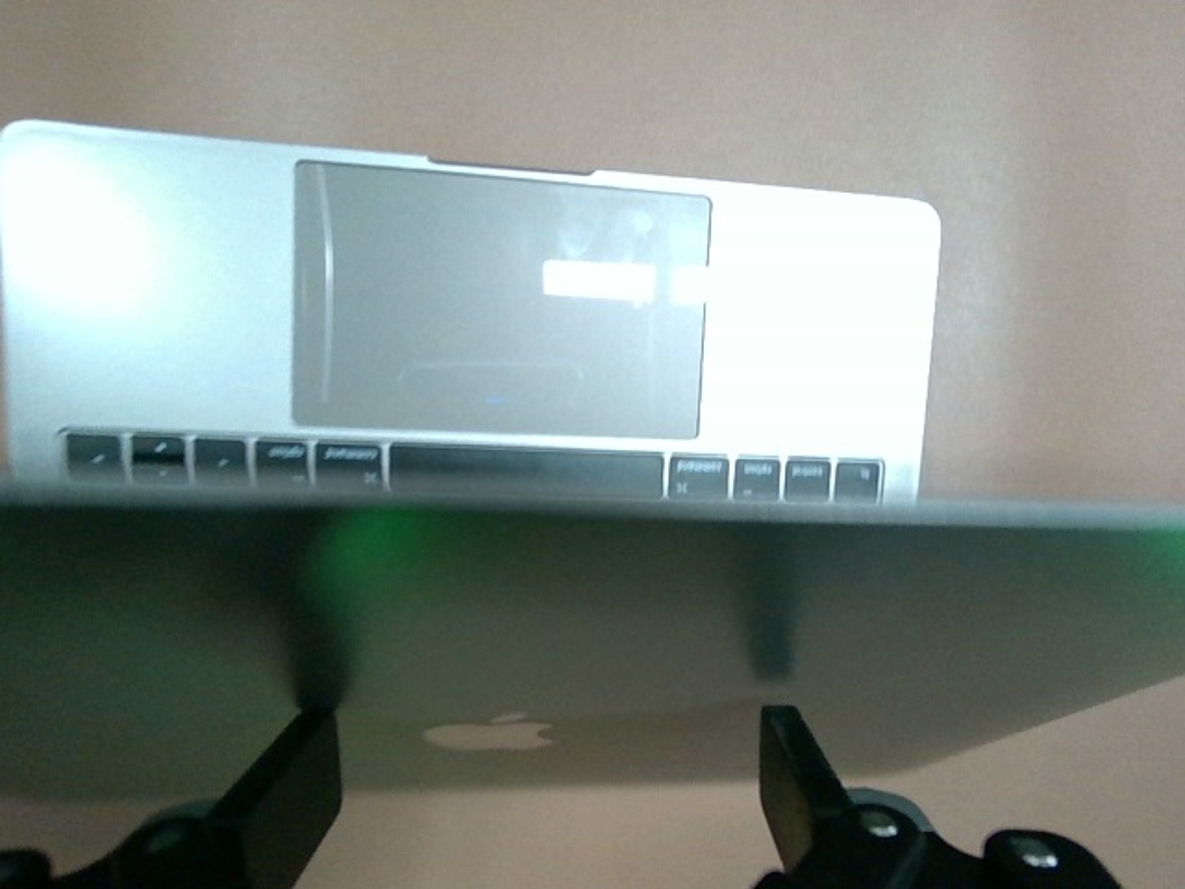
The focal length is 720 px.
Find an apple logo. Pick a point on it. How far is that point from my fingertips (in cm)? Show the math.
Where the fingertips would meet: at (553, 723), depth ≈ 16.4 cm
Apple logo: at (454, 739), depth ≈ 24.8 cm
Ahead = object depth − fingertip depth = 24.8 − 16.4 = 8.4 cm
Right of the fingertips ≈ -3.9 cm
Down from the fingertips ≈ 3.7 cm
Total distance = √(ahead² + right² + down²) = √(8.4² + (-3.9)² + 3.7²) = 10.0 cm
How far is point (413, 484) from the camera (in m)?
0.24
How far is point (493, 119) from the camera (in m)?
0.23
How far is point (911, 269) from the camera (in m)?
0.25
